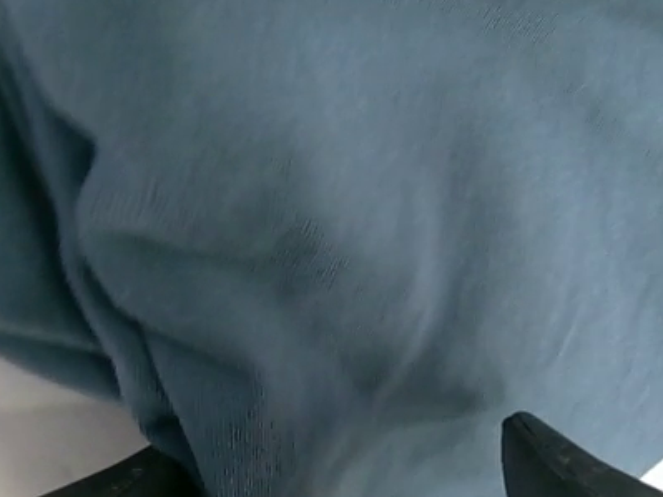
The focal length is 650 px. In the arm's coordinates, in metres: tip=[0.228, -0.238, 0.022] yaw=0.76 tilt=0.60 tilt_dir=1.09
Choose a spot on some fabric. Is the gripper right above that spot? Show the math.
Fabric: at (334, 203)
Spot straight below the gripper: (356, 415)
Gap right in the picture ≈ -0.010 m
Gap up in the picture ≈ 0.063 m
Picture right, in the arm's axes = (cos(yaw), sin(yaw)) = (cos(0.76), sin(0.76)) = (0.725, 0.689)
Picture up, in the arm's axes = (-sin(yaw), cos(yaw)) = (-0.689, 0.725)
Move = gap right × picture right + gap up × picture up = -0.010 × (0.725, 0.689) + 0.063 × (-0.689, 0.725) = (-0.051, 0.039) m
Goal = tip + move = (0.228, -0.238) + (-0.051, 0.039) = (0.177, -0.199) m
Length of the move = √((-0.051)² + 0.039²) = 0.064 m
Lined up (within 0.02 m)? 0.064 ≥ 0.02, so no
